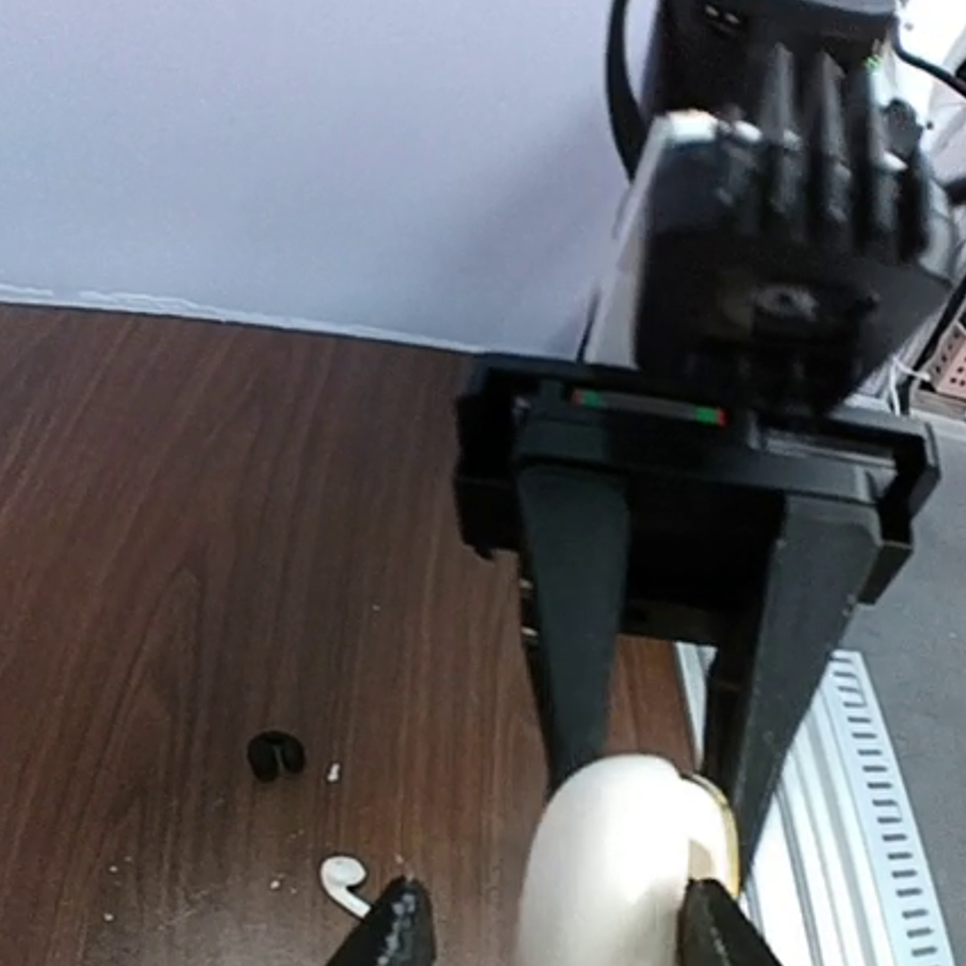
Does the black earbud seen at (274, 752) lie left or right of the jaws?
Left
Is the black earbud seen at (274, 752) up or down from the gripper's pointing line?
Down
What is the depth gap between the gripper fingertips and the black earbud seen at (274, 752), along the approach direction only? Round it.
19 cm
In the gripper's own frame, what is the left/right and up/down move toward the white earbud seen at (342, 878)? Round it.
Left: 9 cm and down: 17 cm
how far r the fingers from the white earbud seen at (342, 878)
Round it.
24 cm
